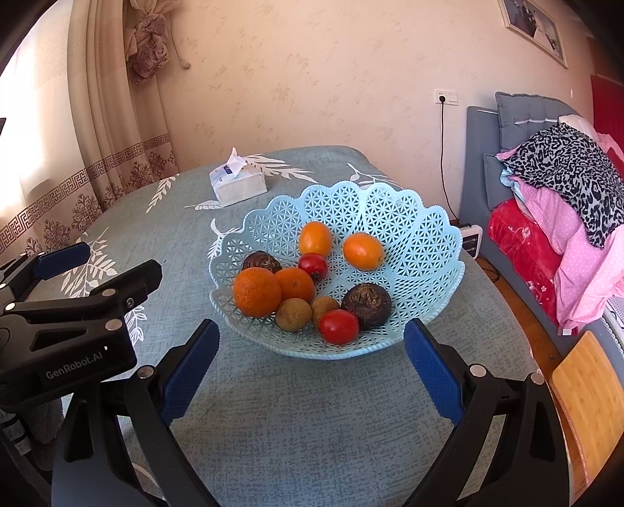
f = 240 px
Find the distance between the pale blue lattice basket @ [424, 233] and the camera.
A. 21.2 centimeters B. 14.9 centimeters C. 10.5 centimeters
A
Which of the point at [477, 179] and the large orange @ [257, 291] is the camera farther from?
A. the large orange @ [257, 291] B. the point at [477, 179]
B
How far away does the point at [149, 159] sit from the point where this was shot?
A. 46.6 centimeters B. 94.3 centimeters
B
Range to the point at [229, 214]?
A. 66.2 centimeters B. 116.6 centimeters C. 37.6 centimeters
C
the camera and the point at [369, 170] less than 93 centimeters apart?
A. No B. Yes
B
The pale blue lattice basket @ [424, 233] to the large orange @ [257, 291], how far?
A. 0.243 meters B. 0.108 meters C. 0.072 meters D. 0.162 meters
D
